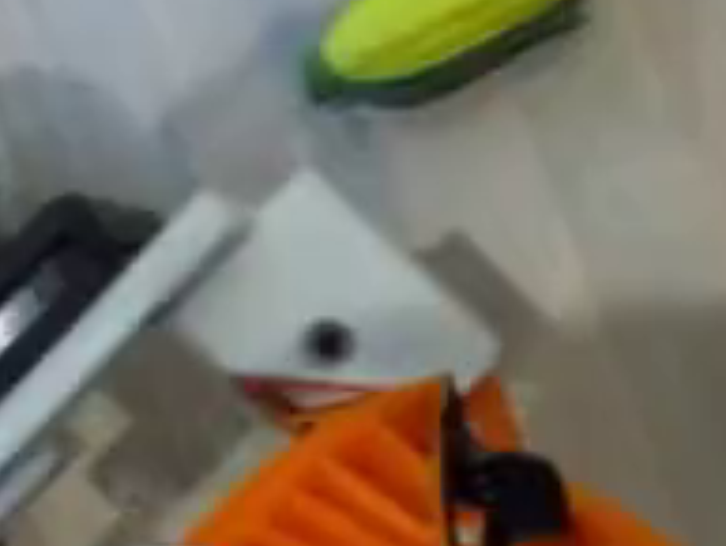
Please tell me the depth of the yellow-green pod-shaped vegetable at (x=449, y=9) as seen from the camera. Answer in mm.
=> about 408 mm
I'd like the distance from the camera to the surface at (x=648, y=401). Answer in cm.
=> about 42 cm
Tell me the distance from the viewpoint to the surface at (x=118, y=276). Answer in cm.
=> about 26 cm
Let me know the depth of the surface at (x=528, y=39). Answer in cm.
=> about 43 cm
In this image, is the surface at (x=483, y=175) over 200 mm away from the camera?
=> yep
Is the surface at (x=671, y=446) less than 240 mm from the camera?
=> nope
